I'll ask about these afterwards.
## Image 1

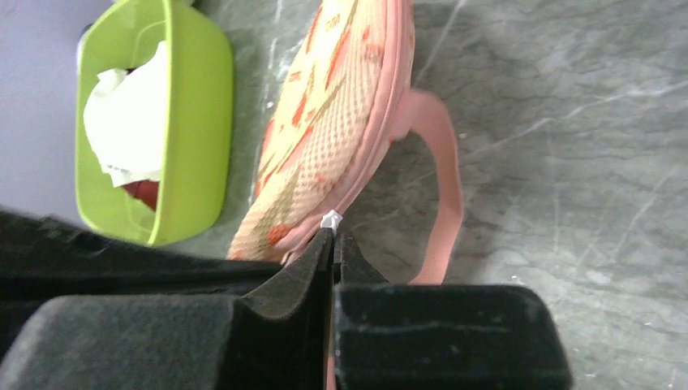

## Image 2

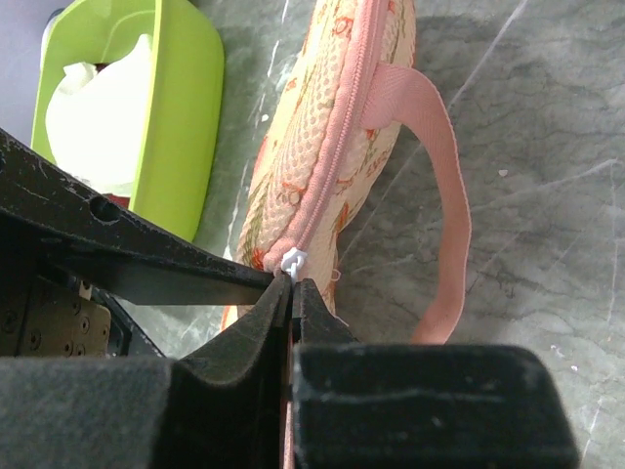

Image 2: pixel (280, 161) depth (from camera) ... 145 mm
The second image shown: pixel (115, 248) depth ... 124 mm
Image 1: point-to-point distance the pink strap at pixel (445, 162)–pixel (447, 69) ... 59 mm
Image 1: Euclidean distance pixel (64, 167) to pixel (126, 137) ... 370 mm
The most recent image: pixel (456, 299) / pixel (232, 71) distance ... 287 mm
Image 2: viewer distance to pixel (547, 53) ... 202 mm
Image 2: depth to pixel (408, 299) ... 245 mm
